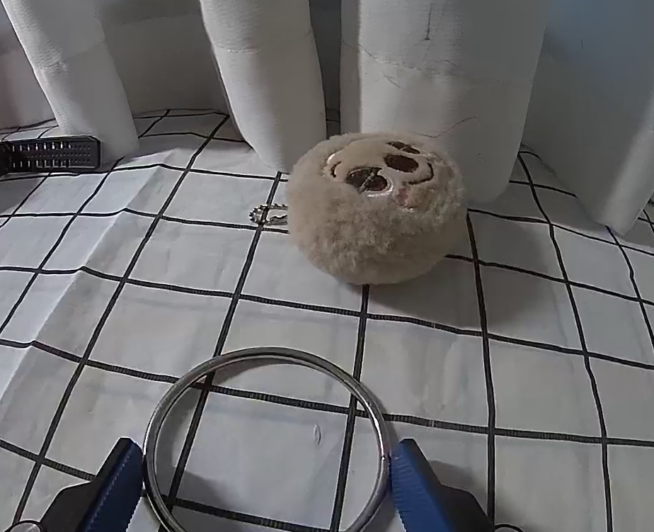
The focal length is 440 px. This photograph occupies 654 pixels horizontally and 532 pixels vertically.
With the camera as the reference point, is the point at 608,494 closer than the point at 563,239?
Yes

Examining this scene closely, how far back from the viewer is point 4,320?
0.473ft

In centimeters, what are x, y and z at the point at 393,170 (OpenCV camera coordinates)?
(2.4, -3.4, 15.2)

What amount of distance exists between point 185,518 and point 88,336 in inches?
3.11

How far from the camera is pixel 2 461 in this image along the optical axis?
0.335ft

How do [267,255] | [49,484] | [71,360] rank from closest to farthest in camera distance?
[49,484], [71,360], [267,255]

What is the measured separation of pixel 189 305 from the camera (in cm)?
15.7

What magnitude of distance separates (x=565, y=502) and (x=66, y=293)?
0.200m

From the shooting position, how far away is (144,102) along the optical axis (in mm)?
280

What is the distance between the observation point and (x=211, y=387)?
133mm

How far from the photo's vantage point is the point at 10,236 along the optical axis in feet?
0.598

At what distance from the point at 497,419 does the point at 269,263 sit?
4.12 inches

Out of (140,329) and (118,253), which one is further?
(118,253)

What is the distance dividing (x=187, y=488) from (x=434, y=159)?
0.478ft

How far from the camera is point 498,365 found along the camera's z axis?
147 mm

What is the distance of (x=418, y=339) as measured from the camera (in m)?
0.152

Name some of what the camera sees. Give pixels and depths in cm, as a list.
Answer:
- checked bench (582, 402): 13.8 cm

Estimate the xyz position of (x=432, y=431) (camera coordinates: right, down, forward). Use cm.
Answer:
(3.5, 5.0, 12.8)
